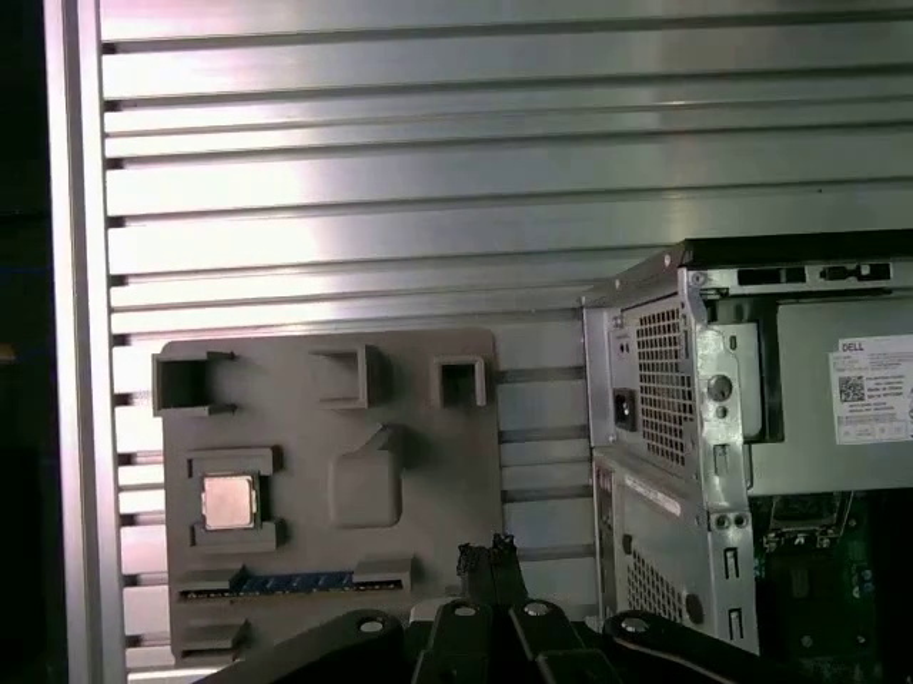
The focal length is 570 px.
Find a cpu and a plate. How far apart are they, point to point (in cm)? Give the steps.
Cpu: pixel (228, 502), depth ≈ 35.1 cm
Plate: pixel (427, 472), depth ≈ 36.9 cm
Difference across the image ≈ 12.4 cm
Depth difference = 36.9 - 35.1 = 1.8 cm
Distance = √(difference across the image² + depth difference²) = √(12.4² + 1.8²) = 12.5 cm
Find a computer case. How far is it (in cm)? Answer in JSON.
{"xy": [672, 429], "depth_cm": 27.2}
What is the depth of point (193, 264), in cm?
37.6
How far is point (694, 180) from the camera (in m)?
0.39
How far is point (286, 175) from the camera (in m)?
0.38
